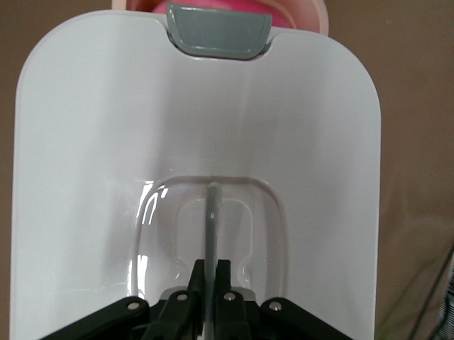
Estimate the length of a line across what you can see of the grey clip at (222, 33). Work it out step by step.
Actual size ≈ 5.9 cm
Endpoints: (169, 27), (267, 39)
Apparent size = √((267 − 169)² + (39 − 27)²) = 99 px
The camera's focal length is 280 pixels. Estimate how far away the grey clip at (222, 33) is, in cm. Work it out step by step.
Depth = focal length × actual size ÷ apparent size = 280 × 5.9 ÷ 99 = 16.7 cm
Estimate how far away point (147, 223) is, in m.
0.180
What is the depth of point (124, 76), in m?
0.168
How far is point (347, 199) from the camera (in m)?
0.193
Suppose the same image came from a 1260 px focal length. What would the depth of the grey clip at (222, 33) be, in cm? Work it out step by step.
Depth = focal length × actual size ÷ apparent size = 1260 × 5.9 ÷ 99 = 75.1 cm
